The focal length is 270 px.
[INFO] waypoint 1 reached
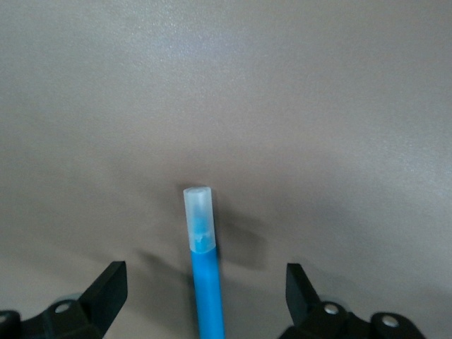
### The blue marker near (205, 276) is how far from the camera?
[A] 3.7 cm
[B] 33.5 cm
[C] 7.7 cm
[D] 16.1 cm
D

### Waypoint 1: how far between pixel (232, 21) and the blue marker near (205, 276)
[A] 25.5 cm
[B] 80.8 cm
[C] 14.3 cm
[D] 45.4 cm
C

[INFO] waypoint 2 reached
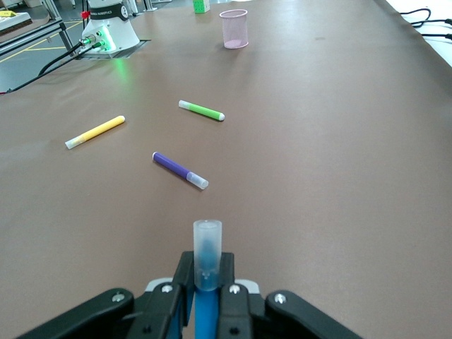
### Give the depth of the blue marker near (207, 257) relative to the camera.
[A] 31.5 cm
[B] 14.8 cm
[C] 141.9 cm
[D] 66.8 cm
B

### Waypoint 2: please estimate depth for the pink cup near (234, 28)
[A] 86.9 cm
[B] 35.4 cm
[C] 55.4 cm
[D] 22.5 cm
A

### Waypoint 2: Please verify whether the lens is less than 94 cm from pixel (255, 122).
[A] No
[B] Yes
B

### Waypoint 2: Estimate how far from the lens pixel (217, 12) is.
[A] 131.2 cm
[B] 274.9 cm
A

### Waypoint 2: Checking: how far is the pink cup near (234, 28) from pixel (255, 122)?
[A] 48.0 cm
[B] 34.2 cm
A

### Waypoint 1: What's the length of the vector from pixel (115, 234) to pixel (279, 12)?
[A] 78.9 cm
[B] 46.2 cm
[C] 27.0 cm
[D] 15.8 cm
D

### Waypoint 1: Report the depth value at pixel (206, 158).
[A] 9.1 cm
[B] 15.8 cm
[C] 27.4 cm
B

